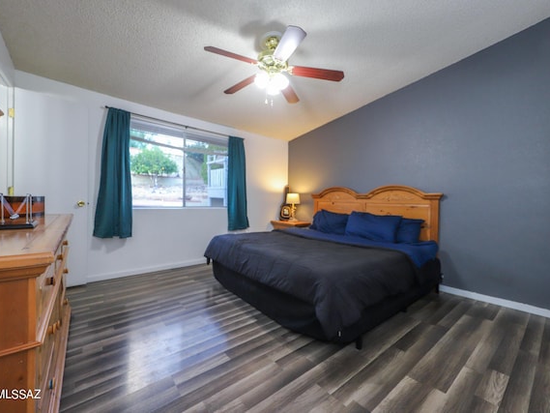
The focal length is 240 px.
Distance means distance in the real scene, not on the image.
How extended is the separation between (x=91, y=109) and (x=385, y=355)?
4.05 metres

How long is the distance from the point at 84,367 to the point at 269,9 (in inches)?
118

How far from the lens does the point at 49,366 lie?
3.42 feet

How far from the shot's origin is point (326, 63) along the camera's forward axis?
2.77 meters

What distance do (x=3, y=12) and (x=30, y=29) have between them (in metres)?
0.18

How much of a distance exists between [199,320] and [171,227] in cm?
191

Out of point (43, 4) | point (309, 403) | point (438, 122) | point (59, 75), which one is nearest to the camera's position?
point (309, 403)

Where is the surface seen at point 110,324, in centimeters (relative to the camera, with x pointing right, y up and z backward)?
(-142, -101, -199)

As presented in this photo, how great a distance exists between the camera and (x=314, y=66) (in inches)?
111

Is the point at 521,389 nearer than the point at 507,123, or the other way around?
the point at 521,389

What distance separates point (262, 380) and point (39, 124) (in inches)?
131

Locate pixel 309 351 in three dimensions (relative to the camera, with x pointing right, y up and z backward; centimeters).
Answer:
(25, -107, -177)

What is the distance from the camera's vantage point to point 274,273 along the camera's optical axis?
201 cm

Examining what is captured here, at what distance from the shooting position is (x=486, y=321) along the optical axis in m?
2.31

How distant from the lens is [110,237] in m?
2.99

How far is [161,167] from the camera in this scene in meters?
3.62

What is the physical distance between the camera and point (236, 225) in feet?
14.0

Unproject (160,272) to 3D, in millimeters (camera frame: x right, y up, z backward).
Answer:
(-1677, -963, -3422)

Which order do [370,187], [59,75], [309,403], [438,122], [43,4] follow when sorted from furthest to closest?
[370,187] > [438,122] > [59,75] > [43,4] > [309,403]

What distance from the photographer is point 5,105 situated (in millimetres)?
2219

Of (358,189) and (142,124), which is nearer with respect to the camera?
(142,124)

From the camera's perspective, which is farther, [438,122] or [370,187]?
[370,187]

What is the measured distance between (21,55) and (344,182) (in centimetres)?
430
